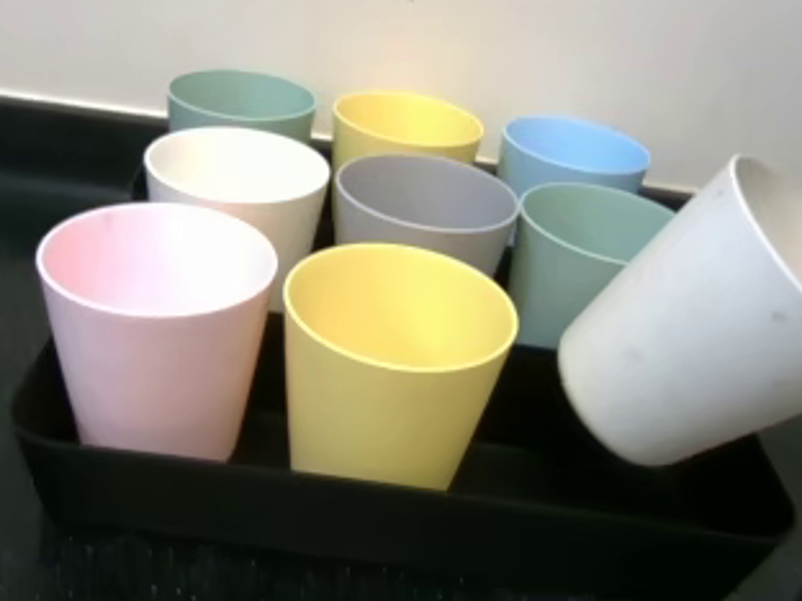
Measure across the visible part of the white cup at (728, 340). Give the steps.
Real size: about 6.8 cm
Endpoints: (640, 252), (800, 412)
Size in the image = sqrt((800 - 640)^2 + (412 - 252)^2) = 226 px
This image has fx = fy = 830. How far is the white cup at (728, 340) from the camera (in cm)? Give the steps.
Distance from the camera = focal length * real size / size in the image = 830 * 6.8 / 226 = 25.0 cm
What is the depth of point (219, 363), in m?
0.279
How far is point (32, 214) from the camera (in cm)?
48.8
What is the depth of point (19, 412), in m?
0.276
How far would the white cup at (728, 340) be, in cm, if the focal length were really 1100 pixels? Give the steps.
Distance from the camera = focal length * real size / size in the image = 1100 * 6.8 / 226 = 33.1 cm
